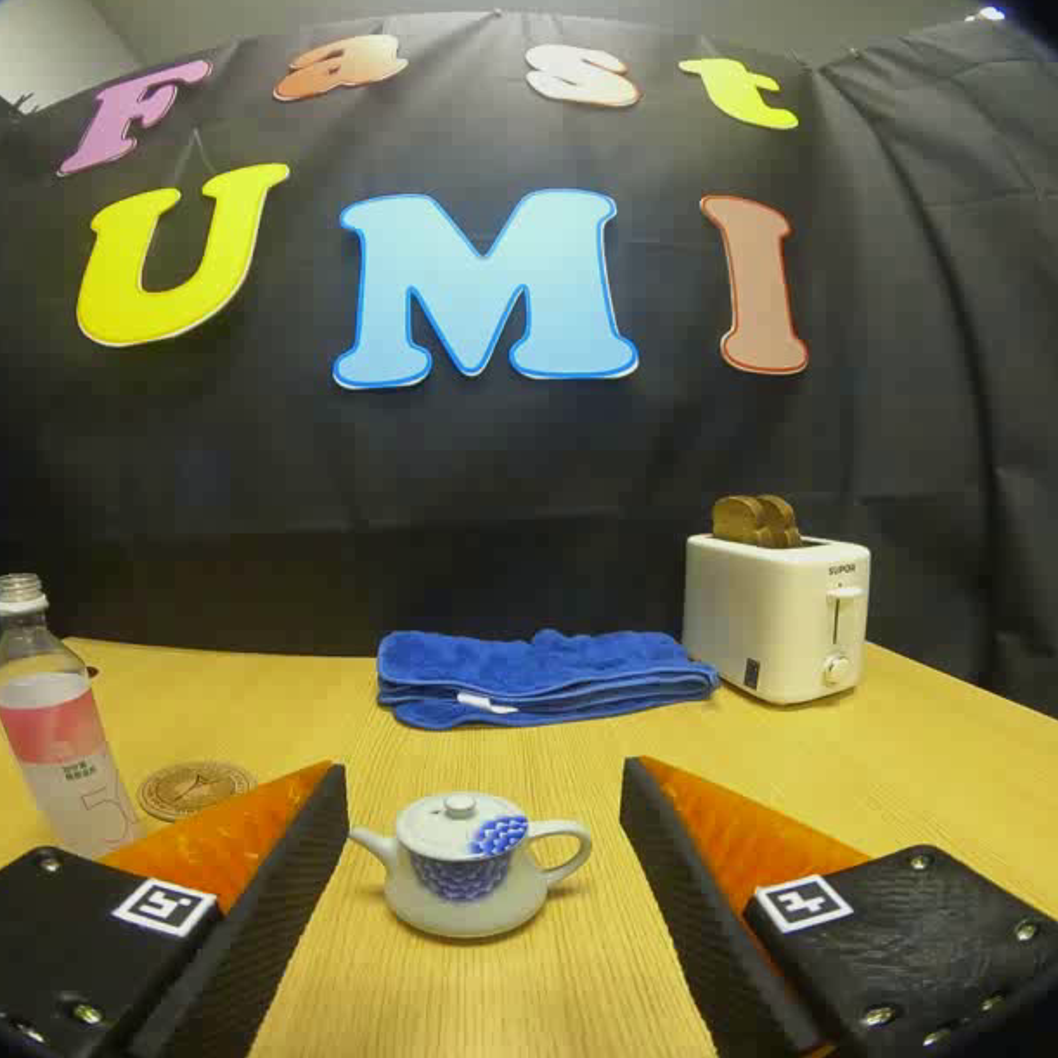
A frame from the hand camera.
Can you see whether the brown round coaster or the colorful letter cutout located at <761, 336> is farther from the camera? the colorful letter cutout
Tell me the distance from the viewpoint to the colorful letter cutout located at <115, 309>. 58.0 centimetres
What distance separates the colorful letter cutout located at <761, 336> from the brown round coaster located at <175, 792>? 88.5 centimetres
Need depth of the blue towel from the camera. 51.9 centimetres
